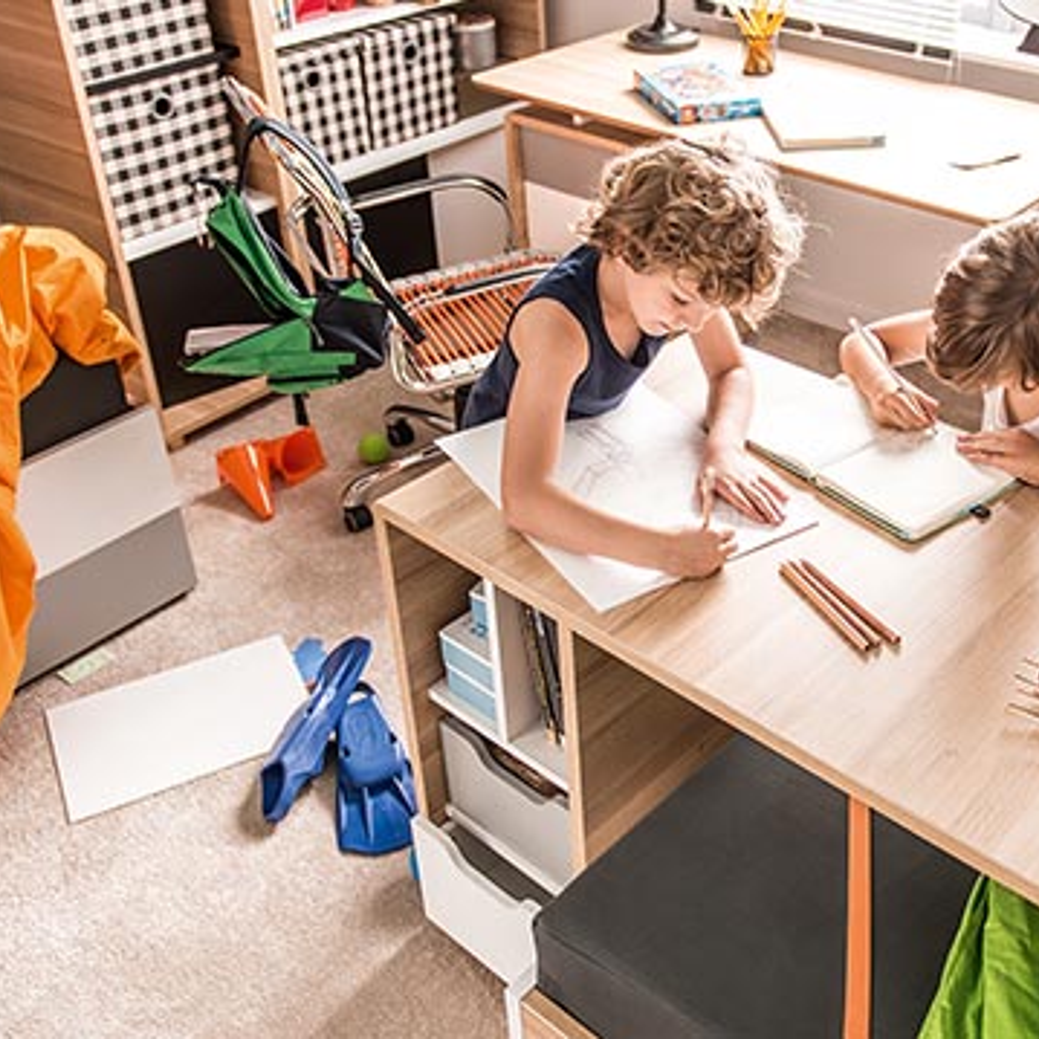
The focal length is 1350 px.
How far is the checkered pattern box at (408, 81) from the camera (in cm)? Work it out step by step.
Opposite edges: (408, 18), (408, 141)
Physical span across the line of sight: about 29.8 cm
Apparent span = 141 - 18 = 123 px
Distance = focal length * physical span / apparent span = 1350 * 29.8 / 123 = 327.1 cm
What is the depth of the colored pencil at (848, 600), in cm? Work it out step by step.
Opposite edges: (799, 563), (898, 645)
Physical span across the line of sight: about 12.7 cm
Apparent span = sqrt((898 - 799)^2 + (645 - 563)^2) = 129 px
Distance = focal length * physical span / apparent span = 1350 * 12.7 / 129 = 132.9 cm
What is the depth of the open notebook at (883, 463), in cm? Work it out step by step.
Opposite edges: (751, 353), (990, 503)
Physical span across the line of sight: about 33.1 cm
Apparent span = sqrt((990 - 751)^2 + (503 - 353)^2) = 282 px
Distance = focal length * physical span / apparent span = 1350 * 33.1 / 282 = 158.5 cm
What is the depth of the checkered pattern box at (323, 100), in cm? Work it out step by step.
Opposite edges: (316, 46), (334, 164)
Physical span across the line of sight: about 27.3 cm
Apparent span = sqrt((334 - 316)^2 + (164 - 46)^2) = 119 px
Distance = focal length * physical span / apparent span = 1350 * 27.3 / 119 = 309.7 cm
